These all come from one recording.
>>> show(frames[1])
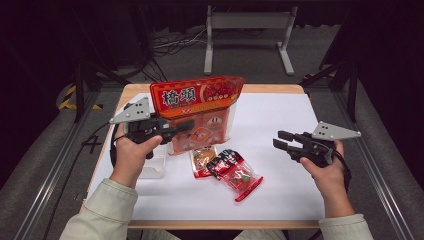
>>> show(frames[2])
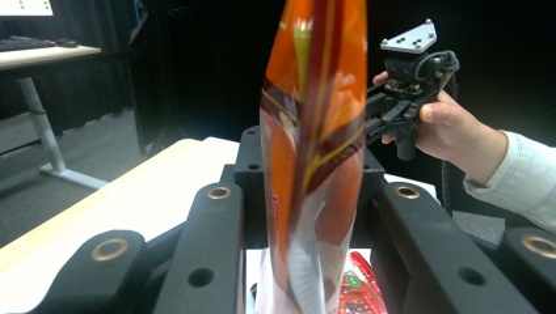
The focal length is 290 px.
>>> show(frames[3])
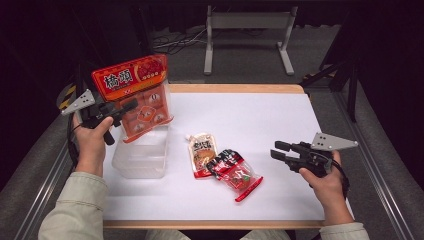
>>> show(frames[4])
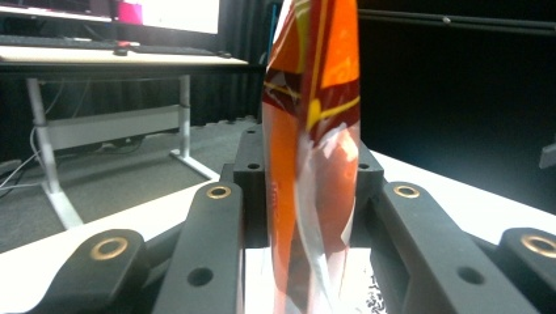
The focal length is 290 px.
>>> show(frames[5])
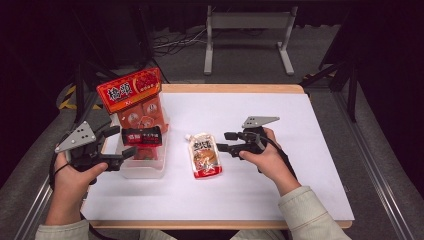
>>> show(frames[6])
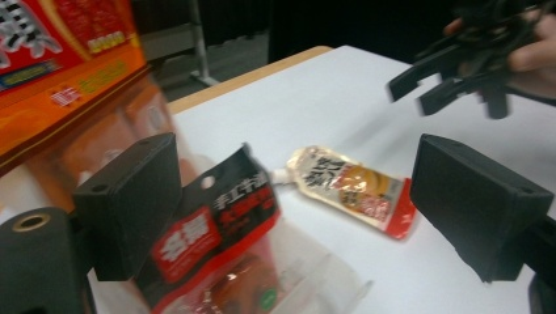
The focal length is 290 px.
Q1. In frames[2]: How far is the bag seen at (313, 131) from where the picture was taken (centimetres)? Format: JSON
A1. {"estimate_cm": 6.0}

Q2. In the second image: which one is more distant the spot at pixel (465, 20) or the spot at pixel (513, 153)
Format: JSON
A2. {"estimate": "spot at pixel (465, 20)"}

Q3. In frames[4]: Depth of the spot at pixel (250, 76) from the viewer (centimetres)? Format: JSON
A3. {"estimate_cm": 276.4}

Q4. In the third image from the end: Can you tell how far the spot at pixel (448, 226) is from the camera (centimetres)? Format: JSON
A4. {"estimate_cm": 6.3}

